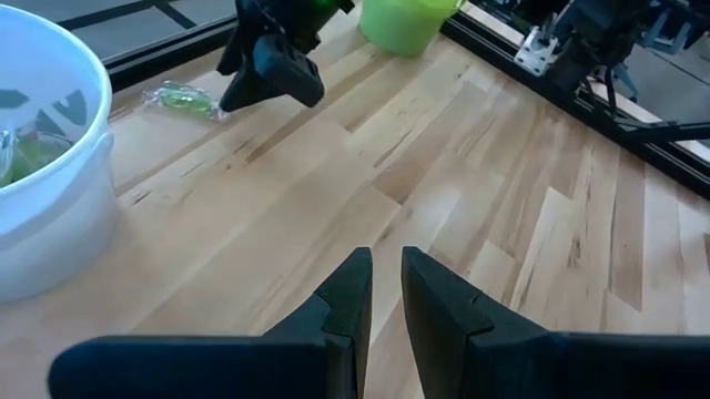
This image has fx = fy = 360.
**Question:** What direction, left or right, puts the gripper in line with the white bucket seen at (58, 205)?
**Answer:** left

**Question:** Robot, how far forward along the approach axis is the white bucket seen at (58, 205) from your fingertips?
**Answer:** 0.062 m

